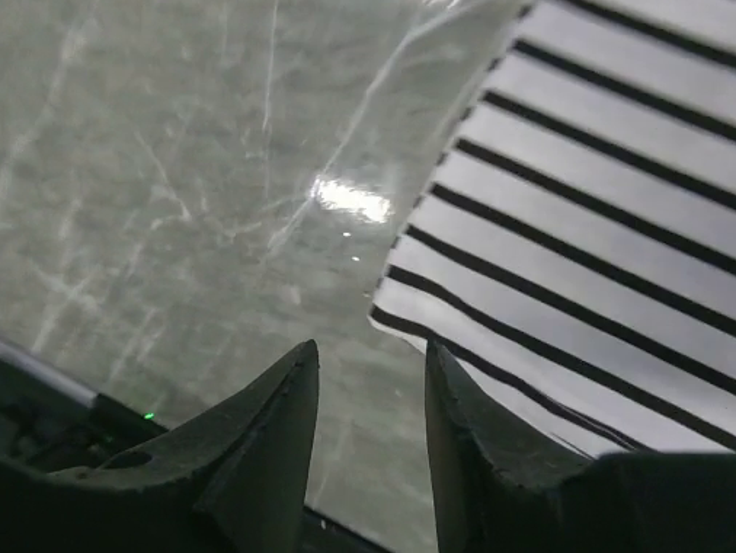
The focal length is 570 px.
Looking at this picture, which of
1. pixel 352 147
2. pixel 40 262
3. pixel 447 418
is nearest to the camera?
pixel 447 418

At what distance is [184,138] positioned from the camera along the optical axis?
0.256 m

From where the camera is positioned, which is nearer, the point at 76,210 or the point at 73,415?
the point at 76,210

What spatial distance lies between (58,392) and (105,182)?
131mm

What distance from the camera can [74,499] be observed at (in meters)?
0.043

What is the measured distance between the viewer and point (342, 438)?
0.262 m

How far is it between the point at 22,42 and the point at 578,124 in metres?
0.258

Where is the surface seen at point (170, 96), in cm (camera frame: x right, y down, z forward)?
(-8.6, -7.8, 25.3)

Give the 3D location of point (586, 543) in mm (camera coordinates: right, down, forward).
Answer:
(15, 18, 37)

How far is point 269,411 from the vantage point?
0.321ft

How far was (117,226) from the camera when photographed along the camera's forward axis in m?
0.283

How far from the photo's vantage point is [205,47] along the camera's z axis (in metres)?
0.240

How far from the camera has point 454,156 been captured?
211 mm

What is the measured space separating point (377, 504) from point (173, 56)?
0.219 meters

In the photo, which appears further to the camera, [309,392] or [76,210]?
[76,210]

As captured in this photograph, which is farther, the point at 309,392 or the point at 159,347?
the point at 159,347

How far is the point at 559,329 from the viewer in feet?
0.693

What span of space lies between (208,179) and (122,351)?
0.112 metres

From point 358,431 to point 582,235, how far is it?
0.130 meters

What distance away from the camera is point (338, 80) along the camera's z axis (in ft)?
0.727

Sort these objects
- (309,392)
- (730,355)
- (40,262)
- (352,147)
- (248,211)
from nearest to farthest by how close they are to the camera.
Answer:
(309,392)
(730,355)
(352,147)
(248,211)
(40,262)

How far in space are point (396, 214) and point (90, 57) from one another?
16.1 centimetres

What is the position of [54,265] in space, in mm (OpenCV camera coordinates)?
(-166, -6, 307)
